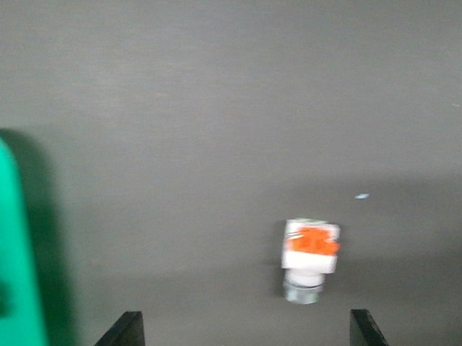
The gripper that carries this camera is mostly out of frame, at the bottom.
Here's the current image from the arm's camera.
so is the green tray at (11, 341) left of the tool tip or what
Return a boolean.

true

How far does the arm still need to advance before the fingertips are even with the green tray at (11, 341)?

14.6 cm

I'd like to know the vertical offset, gripper frame, from my fingers' line to the green tray at (11, 341).

7.9 cm down

